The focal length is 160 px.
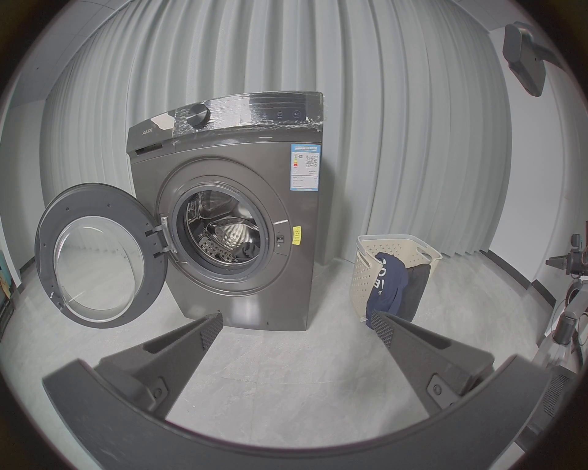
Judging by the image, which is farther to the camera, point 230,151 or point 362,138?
point 362,138

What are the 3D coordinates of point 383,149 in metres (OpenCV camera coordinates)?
(0.556, -0.528, 0.826)

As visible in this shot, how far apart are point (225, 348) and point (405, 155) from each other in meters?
1.38

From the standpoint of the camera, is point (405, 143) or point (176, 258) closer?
point (176, 258)

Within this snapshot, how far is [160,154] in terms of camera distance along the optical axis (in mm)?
328

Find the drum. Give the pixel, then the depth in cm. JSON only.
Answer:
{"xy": [223, 230], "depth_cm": 76.2}

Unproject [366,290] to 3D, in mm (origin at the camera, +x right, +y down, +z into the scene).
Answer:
(314, 241, 627)

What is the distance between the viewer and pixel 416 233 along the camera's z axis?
1.05 meters

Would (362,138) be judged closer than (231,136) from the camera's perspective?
No

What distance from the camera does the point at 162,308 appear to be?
66.2 cm

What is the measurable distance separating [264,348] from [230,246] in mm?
490

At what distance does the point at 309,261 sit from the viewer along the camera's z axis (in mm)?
461

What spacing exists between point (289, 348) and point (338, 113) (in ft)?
3.74

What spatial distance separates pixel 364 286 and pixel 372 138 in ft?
2.60

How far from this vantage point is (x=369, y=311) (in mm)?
552

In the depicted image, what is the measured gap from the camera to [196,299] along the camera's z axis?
0.56m

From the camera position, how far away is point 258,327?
614 mm

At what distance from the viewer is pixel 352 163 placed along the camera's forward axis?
0.89 meters
